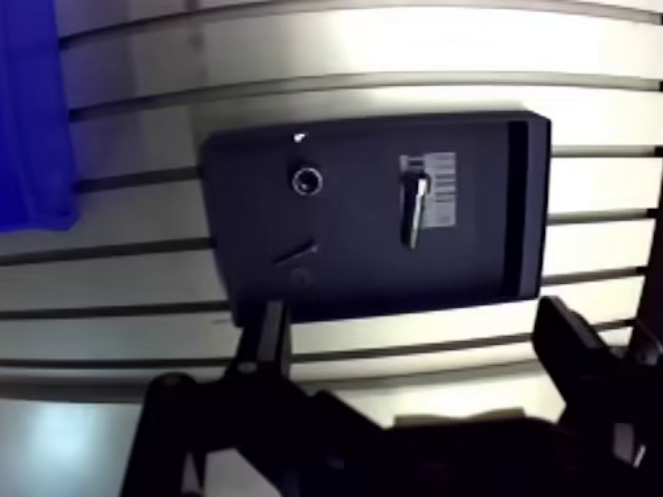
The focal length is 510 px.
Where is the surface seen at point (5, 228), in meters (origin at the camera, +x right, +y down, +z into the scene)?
(-0.219, -0.014, 0.291)

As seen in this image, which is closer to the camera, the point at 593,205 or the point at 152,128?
the point at 152,128

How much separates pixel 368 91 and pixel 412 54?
3.6 centimetres

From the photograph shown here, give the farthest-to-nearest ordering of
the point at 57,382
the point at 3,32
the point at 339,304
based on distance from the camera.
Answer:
1. the point at 57,382
2. the point at 339,304
3. the point at 3,32

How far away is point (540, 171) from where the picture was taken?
29.6cm

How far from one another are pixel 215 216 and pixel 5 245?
0.604 feet

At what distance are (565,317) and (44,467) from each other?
497mm

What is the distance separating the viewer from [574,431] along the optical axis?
88 mm

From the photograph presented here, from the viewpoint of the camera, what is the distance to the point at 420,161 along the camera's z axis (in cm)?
31.4

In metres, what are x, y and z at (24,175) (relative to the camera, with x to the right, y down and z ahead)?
(-0.172, -0.042, 0.245)

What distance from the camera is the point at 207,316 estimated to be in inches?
14.32

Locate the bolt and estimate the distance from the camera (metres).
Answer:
[414,213], 0.320 metres

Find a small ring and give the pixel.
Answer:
(306, 180)

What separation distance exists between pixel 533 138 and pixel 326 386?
0.241m

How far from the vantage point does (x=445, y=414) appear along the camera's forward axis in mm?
402

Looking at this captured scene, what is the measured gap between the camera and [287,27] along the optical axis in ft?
0.933

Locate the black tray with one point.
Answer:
(481, 270)

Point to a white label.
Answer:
[440,169]

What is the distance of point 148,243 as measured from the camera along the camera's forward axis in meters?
0.344

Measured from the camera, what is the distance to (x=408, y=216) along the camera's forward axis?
0.324 meters

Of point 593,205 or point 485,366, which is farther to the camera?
point 485,366
